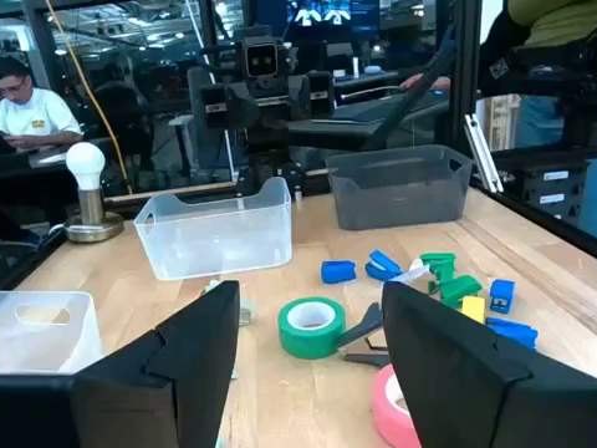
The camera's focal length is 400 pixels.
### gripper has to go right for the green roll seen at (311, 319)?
Yep

